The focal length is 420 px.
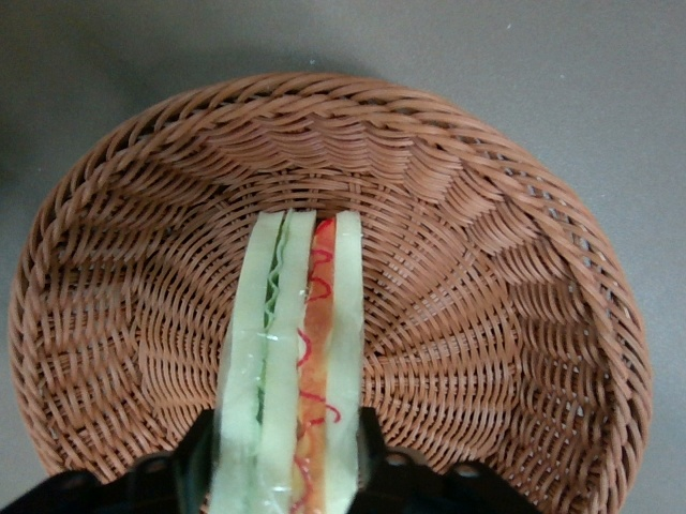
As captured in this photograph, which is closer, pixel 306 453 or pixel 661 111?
pixel 306 453

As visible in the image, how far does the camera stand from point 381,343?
0.727ft

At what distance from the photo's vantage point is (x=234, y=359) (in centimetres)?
14.9

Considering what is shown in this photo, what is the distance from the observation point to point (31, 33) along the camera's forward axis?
21.2 centimetres

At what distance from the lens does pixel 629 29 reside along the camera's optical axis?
0.184 metres

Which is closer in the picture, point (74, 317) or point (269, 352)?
point (269, 352)

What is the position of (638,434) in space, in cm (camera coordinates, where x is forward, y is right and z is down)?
(17.5, 12.4, 7.3)

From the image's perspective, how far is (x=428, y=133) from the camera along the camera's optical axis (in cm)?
15.4

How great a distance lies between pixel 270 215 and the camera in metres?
0.186

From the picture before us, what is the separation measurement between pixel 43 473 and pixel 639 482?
1.255 ft

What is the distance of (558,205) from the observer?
155 mm

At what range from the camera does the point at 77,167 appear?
173 mm

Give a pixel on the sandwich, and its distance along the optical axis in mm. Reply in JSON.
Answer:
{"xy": [295, 332], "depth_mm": 154}

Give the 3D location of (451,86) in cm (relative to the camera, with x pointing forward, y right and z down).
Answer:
(19.8, 5.1, -8.4)

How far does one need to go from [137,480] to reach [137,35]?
0.206 m

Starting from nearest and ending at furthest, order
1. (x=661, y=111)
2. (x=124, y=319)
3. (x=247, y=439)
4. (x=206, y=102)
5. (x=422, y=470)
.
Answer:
(x=422, y=470)
(x=247, y=439)
(x=206, y=102)
(x=661, y=111)
(x=124, y=319)

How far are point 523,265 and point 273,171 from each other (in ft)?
0.411

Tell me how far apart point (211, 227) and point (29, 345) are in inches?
3.95

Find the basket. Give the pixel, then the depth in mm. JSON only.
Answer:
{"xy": [482, 268], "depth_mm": 205}
